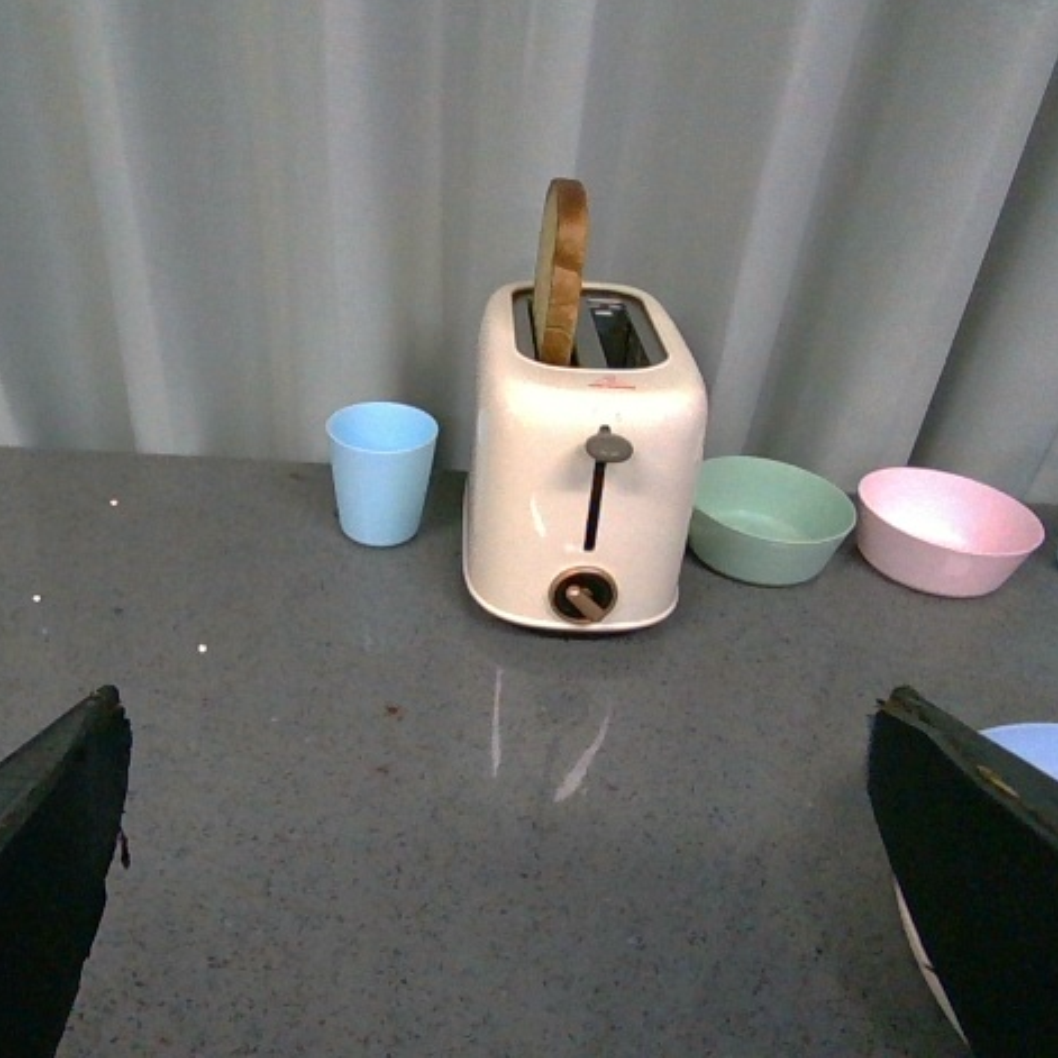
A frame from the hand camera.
The width of the toaster located at 587,450 is 128 millimeters.
